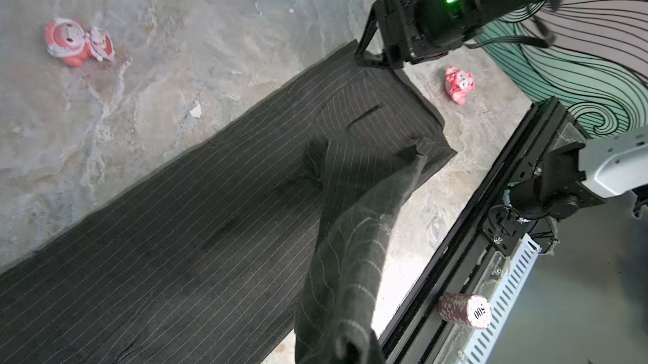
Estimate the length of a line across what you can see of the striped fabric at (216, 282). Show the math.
Physical size ~ 24.4 cm
Edge pixels: (147, 178), (265, 355)
Apparent size = sqrt((265 - 147)**2 + (355 - 178)**2) = 213 px
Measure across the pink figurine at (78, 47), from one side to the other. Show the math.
Physical size ~ 4.6 cm
Edge pixels: (72, 66), (84, 29)
Apparent size = sqrt((84 - 72)**2 + (66 - 29)**2) = 39 px
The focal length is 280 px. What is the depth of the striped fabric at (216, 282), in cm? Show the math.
Distance from the camera = focal length * physical size / apparent size = 280 * 24.4 / 213 = 32.1 cm
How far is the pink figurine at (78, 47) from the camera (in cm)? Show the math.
Distance from the camera = focal length * physical size / apparent size = 280 * 4.6 / 39 = 33.0 cm
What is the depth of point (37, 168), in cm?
32.0
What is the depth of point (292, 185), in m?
0.395
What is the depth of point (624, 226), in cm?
59.3
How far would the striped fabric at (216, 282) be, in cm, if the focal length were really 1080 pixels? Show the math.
Distance from the camera = focal length * physical size / apparent size = 1080 * 24.4 / 213 = 123.7 cm
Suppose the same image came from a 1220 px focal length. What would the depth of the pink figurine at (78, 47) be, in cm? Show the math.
Distance from the camera = focal length * physical size / apparent size = 1220 * 4.6 / 39 = 143.9 cm
